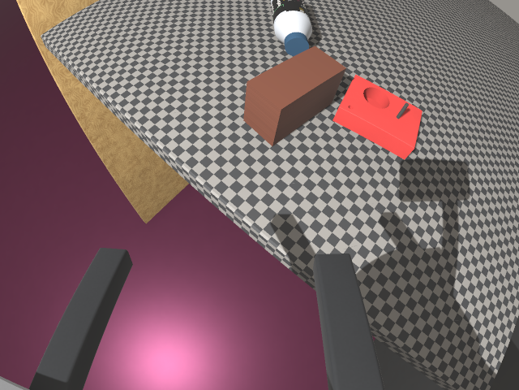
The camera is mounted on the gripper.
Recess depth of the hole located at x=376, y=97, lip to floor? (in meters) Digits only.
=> 0.019
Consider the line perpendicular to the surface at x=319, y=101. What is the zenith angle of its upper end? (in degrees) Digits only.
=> 90
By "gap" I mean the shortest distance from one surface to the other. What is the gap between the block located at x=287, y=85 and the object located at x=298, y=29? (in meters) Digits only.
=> 0.037
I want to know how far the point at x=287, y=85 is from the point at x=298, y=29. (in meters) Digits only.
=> 0.128
